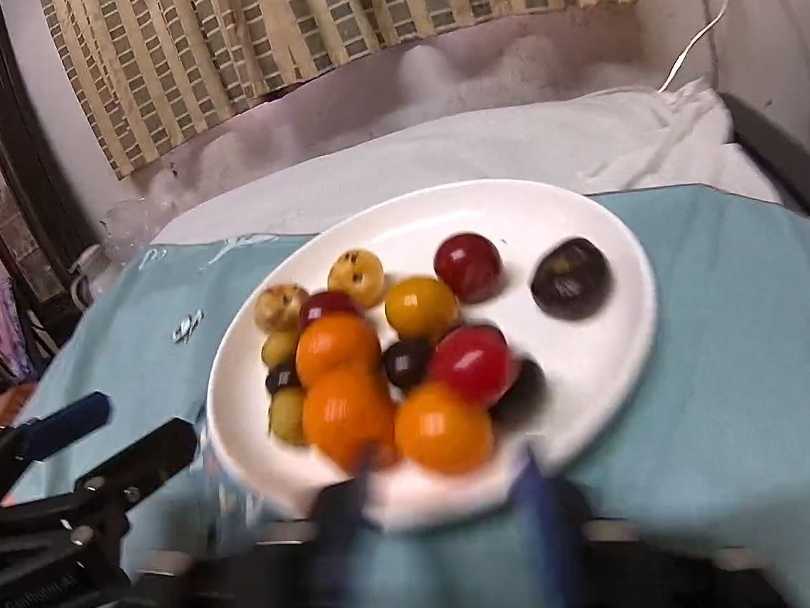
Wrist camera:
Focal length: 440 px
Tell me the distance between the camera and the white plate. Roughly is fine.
That's 20 cm.
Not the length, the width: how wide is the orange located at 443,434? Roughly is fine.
My estimate is 4 cm.
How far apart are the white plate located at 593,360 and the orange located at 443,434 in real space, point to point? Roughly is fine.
Around 8 cm, point to point.
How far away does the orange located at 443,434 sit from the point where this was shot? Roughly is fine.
16 cm or so.
